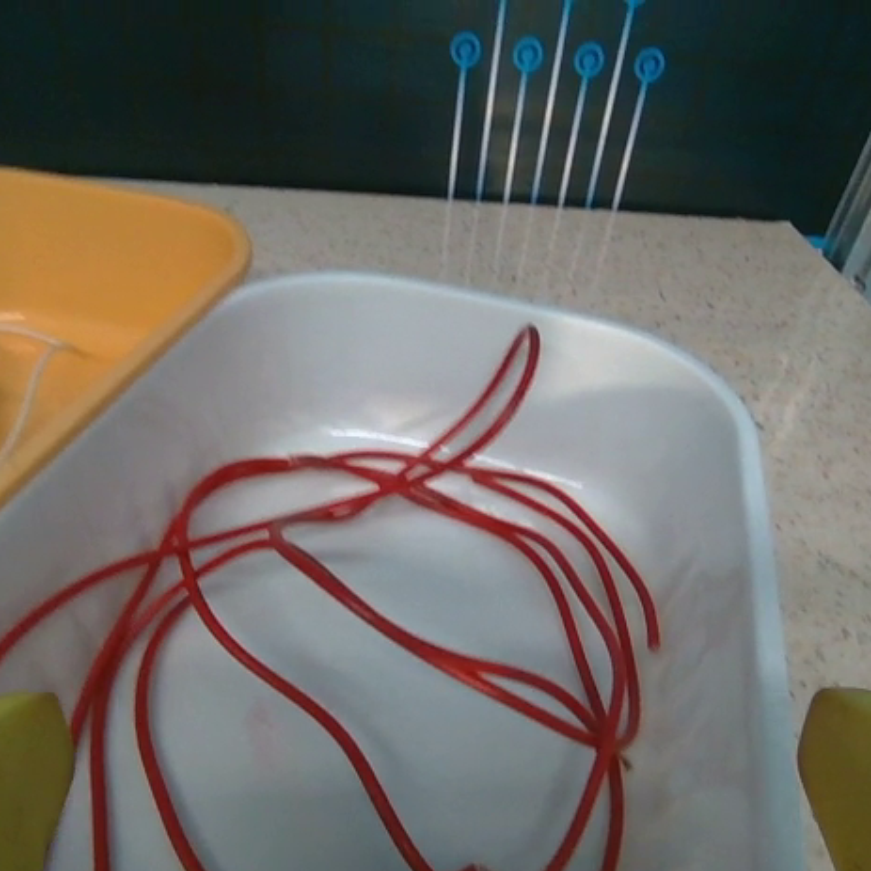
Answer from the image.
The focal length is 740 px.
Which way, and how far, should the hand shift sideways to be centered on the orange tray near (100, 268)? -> left by 13.1 centimetres
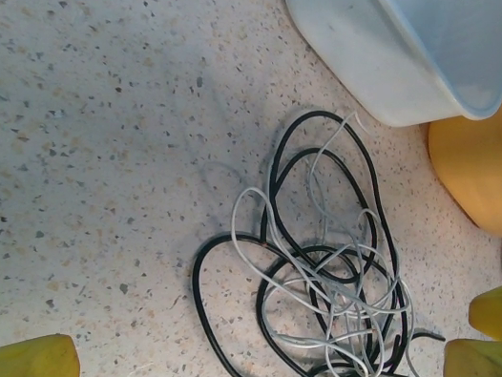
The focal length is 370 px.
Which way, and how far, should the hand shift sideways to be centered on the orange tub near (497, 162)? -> right by 16.0 centimetres
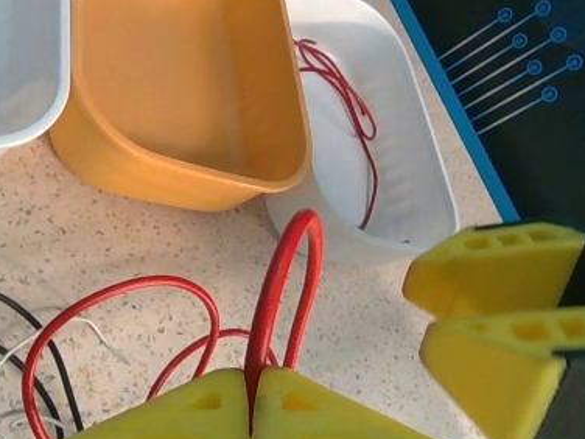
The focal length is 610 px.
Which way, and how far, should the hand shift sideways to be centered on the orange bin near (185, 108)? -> left by 4.7 centimetres
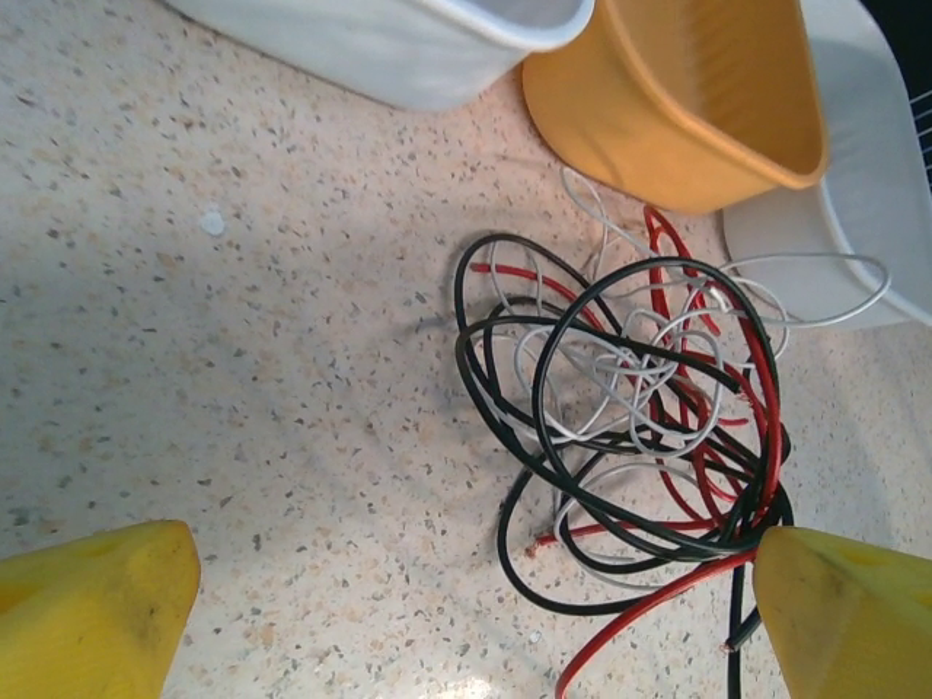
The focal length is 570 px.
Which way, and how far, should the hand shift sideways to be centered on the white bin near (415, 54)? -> left by 2.0 centimetres
